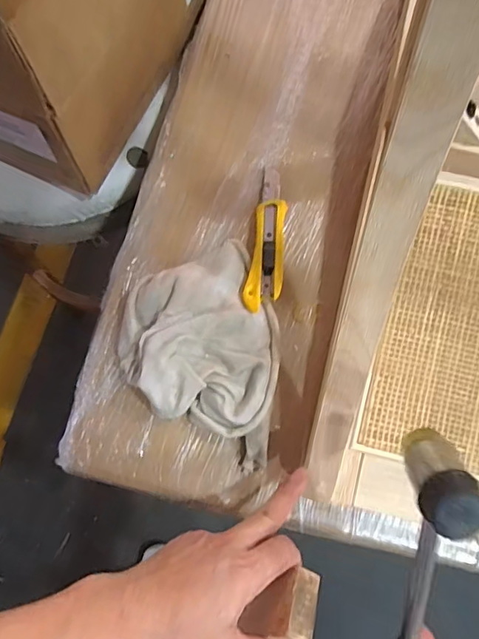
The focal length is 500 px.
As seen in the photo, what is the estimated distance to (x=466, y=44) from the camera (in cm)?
26.7

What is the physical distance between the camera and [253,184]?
56.9 centimetres

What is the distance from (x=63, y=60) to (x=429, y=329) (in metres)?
0.431

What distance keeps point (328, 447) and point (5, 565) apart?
40.25 inches

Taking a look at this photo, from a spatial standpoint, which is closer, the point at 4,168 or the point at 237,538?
the point at 237,538

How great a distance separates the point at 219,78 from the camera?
618 mm

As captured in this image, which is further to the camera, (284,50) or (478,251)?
(284,50)

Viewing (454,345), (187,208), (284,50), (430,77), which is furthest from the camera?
(284,50)

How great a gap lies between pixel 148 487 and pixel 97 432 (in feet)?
0.240

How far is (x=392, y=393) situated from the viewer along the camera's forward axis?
47.3 centimetres

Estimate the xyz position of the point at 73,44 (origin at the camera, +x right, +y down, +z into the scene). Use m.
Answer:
(-0.157, -0.260, 0.470)

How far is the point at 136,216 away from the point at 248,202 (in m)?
0.128

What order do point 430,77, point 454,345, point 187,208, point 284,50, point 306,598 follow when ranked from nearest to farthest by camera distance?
point 430,77, point 306,598, point 454,345, point 187,208, point 284,50

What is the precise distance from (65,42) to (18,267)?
101.0 centimetres

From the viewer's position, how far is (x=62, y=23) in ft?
1.467

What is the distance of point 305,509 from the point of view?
480 mm

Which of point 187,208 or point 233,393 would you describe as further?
point 187,208

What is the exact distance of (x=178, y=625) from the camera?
12.92 inches

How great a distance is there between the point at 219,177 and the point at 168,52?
20.7 cm

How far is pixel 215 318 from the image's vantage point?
48.6cm

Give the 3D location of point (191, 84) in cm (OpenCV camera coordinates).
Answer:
(-5.9, -29.0, 61.5)

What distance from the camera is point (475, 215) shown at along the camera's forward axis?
488mm

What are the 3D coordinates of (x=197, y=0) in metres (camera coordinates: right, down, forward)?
(-0.055, -0.421, 0.657)
